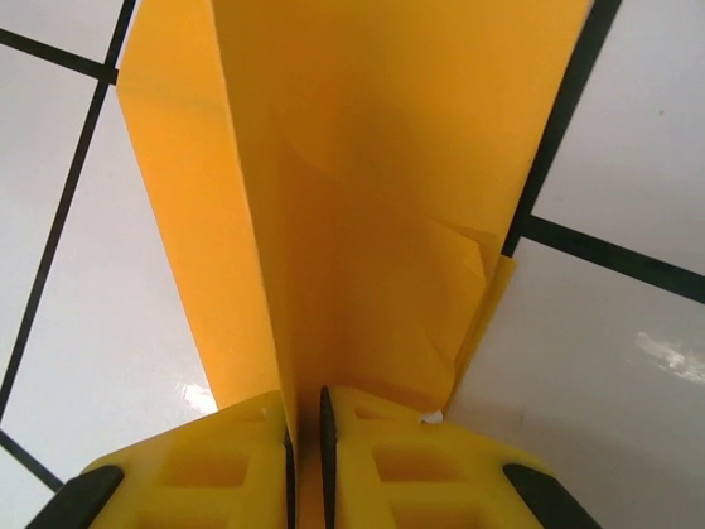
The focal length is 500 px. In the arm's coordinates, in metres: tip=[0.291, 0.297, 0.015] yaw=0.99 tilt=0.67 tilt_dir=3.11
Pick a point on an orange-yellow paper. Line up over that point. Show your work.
Orange-yellow paper: pixel (339, 86)
Spot straight below the gripper: (312, 415)
Error right in the image ~ 0.008 m
Error up in the image ~ 0.063 m
Image right, in the arm's axes = (cos(yaw), sin(yaw)) = (cos(0.99), sin(0.99)) = (0.549, 0.836)
Image up, in the arm's axes = (-sin(yaw), cos(yaw)) = (-0.836, 0.549)
Move = error right * image right + error up * image up = 0.008 * (0.549, 0.836) + 0.063 * (-0.836, 0.549) = (-0.048, 0.041) m
New position = tip + move = (0.291, 0.297) + (-0.048, 0.041) = (0.243, 0.338) m
Length of the move = sqrt((-0.048)**2 + 0.041**2) = 0.063 m
Lined up before moving (within 0.02 m)? 0.063 >= 0.02, so no
